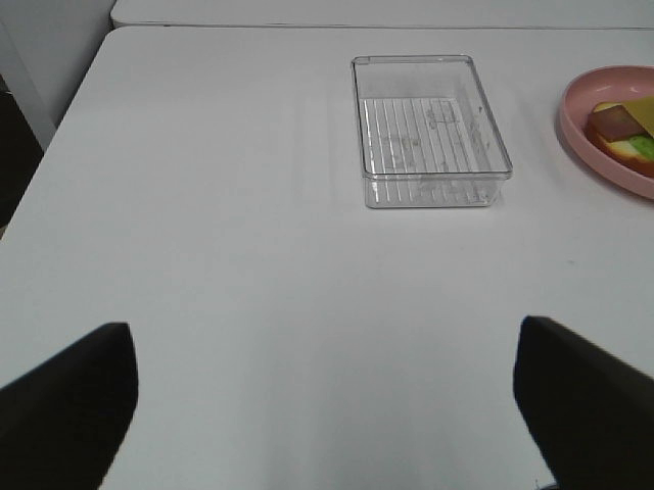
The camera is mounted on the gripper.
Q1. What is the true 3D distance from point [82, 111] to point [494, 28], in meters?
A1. roughly 0.537 m

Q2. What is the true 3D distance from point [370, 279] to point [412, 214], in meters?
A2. roughly 0.085 m

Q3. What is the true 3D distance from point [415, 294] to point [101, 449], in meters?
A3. roughly 0.335 m

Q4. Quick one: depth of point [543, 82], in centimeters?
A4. 61.5 cm from the camera.

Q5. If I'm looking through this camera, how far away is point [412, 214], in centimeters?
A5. 47.4 cm, roughly.

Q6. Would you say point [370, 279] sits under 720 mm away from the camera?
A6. yep

